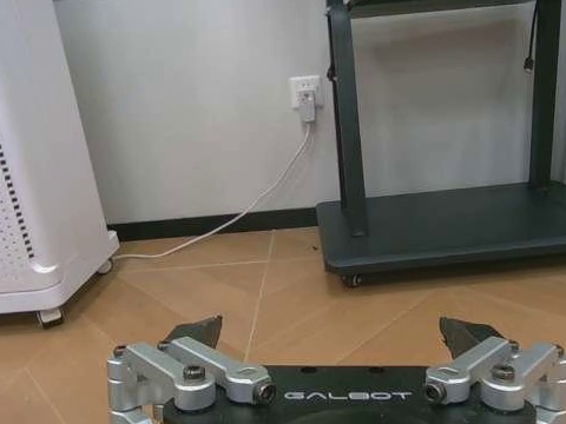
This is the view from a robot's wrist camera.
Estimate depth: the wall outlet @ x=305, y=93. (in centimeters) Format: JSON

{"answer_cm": 125.5}

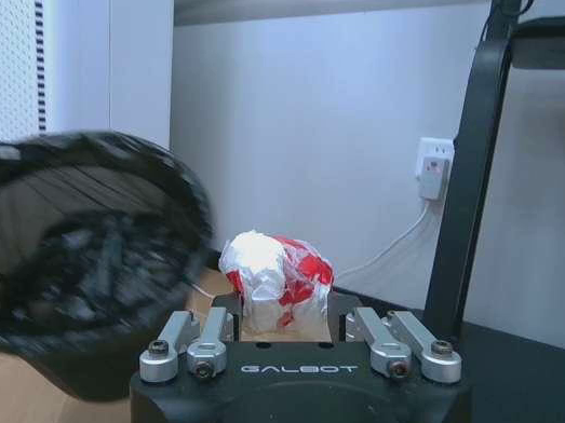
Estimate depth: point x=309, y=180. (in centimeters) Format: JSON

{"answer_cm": 103.8}

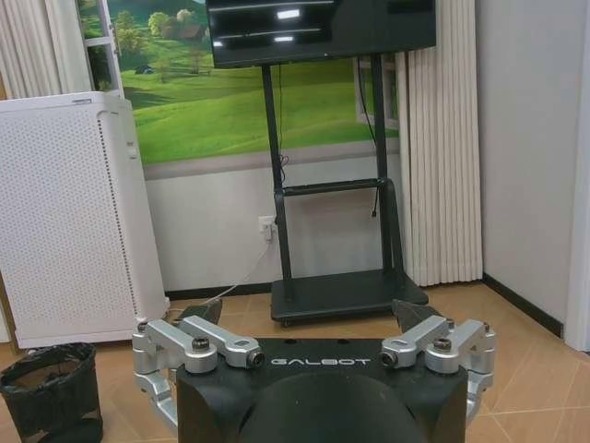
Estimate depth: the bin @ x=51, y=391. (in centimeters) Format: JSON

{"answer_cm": 92.9}

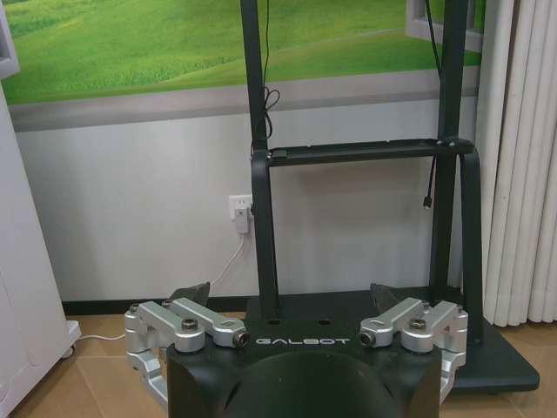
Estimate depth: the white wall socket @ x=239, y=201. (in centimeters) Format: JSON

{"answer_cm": 112.4}

